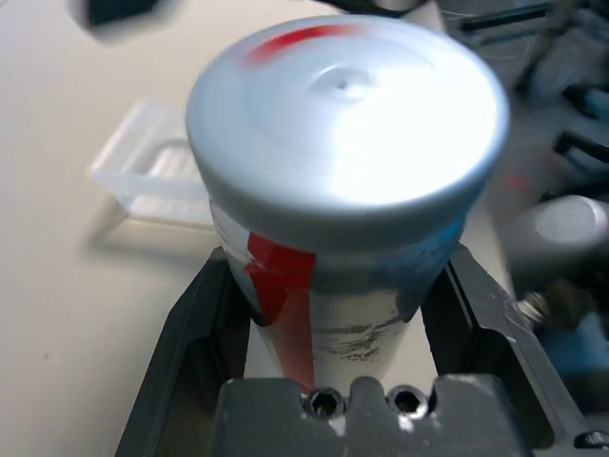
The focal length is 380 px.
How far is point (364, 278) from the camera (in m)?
0.077
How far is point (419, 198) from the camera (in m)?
0.065
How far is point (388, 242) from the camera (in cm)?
6.9
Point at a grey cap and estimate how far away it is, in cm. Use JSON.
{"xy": [347, 133], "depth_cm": 7.2}
